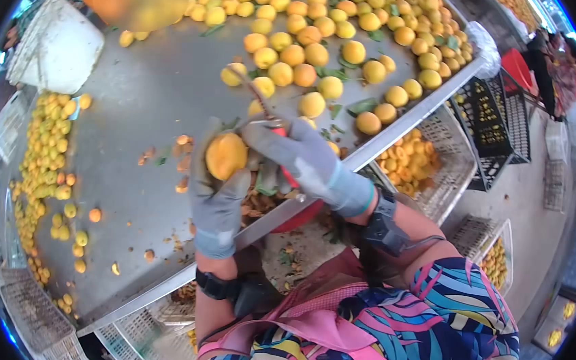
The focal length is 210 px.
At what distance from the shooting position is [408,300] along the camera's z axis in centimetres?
20.7

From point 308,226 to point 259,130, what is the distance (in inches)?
24.20

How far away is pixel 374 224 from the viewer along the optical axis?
0.21m

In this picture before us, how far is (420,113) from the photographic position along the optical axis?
1.055 feet

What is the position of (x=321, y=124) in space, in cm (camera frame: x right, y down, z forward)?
(6.2, -10.2, 37.6)

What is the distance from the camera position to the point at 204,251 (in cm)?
23.8

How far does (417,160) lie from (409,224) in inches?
20.18

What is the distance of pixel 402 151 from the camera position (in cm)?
64.0

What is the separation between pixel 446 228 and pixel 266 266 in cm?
80.9

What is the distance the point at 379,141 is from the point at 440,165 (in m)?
0.59

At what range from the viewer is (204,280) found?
0.24 m

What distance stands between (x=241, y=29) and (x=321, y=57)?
0.22 meters

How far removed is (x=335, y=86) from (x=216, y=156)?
25.2cm

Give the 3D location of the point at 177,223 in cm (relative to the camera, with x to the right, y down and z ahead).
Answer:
(-21.5, 8.5, 36.3)

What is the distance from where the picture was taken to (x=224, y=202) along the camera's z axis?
0.716ft

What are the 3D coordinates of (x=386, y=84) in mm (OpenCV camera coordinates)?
(215, -208, 386)

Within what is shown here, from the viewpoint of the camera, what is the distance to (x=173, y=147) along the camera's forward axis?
1.195 ft

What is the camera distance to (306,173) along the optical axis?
0.660 ft
